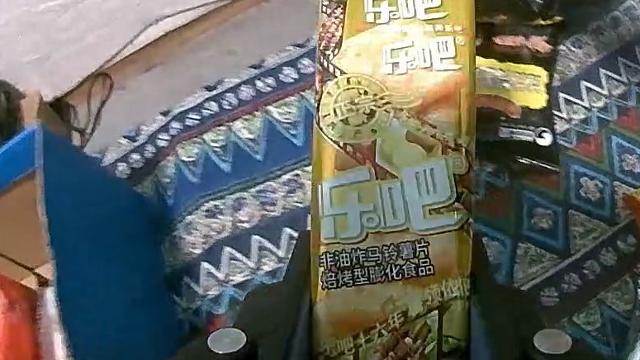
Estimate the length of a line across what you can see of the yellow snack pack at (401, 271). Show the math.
Real size ≈ 3.1 cm
Edges: (312, 266), (469, 275)
Size in the image = √((469 - 312)² + (275 - 266)²) = 157 px
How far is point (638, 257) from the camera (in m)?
0.254
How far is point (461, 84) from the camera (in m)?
0.111
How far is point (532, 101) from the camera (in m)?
0.290
